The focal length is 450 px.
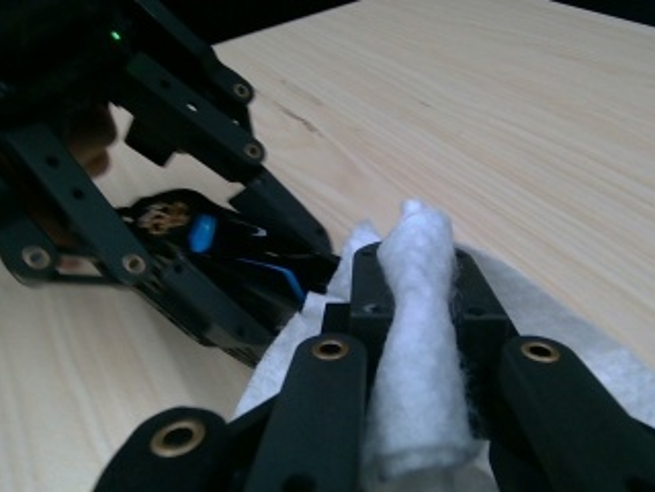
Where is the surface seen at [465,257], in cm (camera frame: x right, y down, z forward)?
(3.0, 0.2, 9.3)

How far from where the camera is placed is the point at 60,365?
196 millimetres

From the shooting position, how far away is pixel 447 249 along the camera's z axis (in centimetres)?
8.9

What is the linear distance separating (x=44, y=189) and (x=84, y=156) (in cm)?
4.7

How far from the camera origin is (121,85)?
145mm

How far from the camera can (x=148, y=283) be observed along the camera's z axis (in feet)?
0.457

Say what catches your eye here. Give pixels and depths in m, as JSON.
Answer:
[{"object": "bunched white wipe", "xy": [418, 339], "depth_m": 0.073}]

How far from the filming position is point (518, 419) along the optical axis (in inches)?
2.38

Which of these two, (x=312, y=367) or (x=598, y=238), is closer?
(x=312, y=367)

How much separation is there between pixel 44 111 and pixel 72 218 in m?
0.033

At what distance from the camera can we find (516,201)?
0.238 m

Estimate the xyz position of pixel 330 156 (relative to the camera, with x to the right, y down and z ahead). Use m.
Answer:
(0.003, -0.057, 0.286)

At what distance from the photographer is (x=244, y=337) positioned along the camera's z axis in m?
0.139

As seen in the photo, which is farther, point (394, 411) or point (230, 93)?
point (230, 93)

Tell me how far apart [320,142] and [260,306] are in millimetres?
180

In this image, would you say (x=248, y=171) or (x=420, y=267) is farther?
(x=248, y=171)

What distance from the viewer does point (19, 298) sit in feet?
0.746
